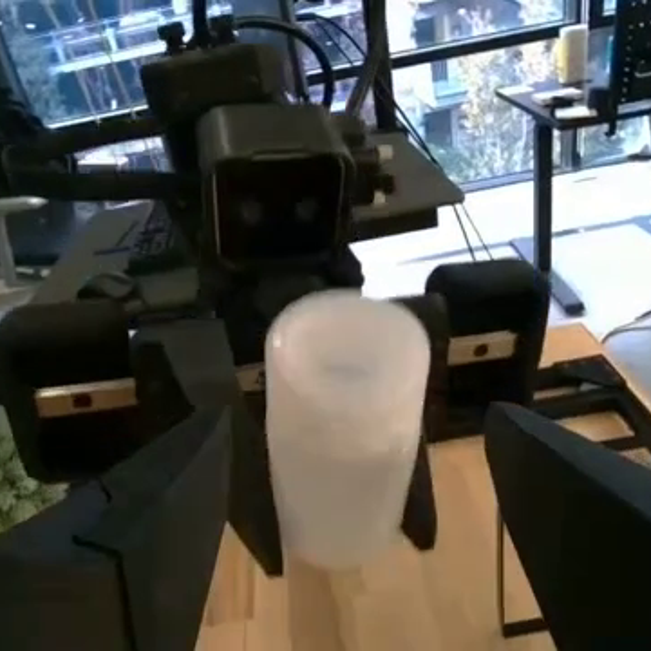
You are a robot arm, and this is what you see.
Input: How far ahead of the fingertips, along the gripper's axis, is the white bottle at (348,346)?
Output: about 0.8 centimetres
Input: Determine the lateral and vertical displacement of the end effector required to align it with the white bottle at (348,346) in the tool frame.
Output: left by 0.4 centimetres, then up by 1.2 centimetres
